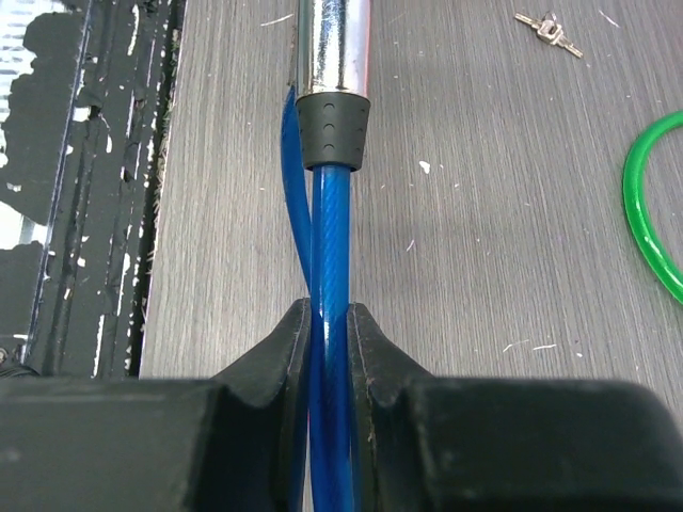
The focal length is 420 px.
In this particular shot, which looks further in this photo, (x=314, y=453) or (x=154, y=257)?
(x=154, y=257)

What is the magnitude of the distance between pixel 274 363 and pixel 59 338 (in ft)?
0.772

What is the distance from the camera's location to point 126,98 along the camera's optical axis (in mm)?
312

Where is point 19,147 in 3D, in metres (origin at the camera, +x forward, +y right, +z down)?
(0.291, -0.222, -0.079)

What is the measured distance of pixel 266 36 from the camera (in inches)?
13.40

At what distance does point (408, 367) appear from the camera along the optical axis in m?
0.088

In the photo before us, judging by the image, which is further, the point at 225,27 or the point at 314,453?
the point at 225,27

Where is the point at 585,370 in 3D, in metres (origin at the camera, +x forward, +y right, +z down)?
(0.282, 0.170, 0.075)

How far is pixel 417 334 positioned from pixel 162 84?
10.48 inches

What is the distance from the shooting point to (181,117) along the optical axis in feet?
1.025

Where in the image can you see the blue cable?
(334,235)

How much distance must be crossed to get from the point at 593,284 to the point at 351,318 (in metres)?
0.254

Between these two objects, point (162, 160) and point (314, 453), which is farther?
point (162, 160)

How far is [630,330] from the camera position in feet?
0.963

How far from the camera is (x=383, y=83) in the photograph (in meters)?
0.337

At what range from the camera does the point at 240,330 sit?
0.892ft

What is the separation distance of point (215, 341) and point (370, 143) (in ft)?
0.600

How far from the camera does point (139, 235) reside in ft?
0.932
